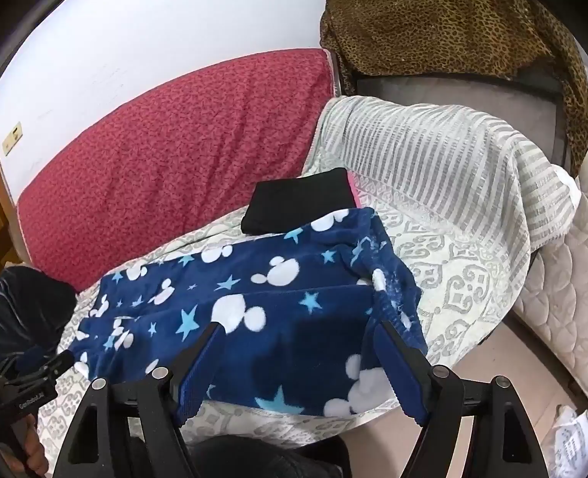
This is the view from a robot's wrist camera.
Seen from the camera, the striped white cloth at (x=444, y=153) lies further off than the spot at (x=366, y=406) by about 176 millimeters.
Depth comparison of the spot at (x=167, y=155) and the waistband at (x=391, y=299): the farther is the spot at (x=167, y=155).
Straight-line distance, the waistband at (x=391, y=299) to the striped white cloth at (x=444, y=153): 321 millimeters.
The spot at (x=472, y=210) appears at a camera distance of 336 millimeters.
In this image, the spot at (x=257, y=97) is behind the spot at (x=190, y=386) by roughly 520 millimeters.
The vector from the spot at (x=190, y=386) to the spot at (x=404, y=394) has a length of 82 millimeters.
